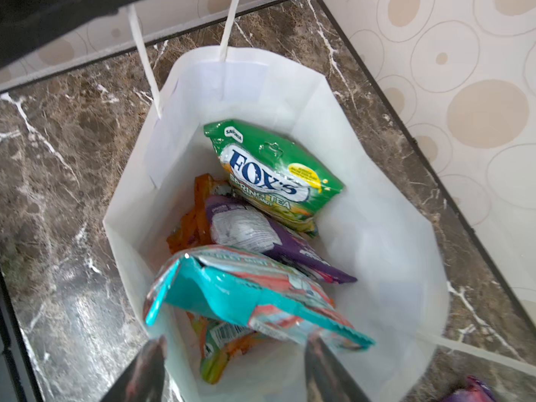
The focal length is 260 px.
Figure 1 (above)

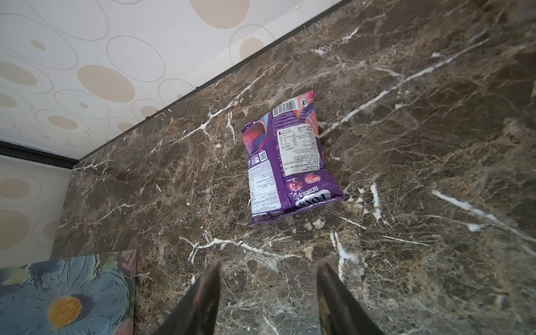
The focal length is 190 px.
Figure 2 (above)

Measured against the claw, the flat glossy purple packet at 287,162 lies right.
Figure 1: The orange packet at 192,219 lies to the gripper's left.
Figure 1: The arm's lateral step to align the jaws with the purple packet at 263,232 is three centimetres right.
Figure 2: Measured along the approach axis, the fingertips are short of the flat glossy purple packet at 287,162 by fifteen centimetres.
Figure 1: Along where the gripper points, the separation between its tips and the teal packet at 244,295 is three centimetres.
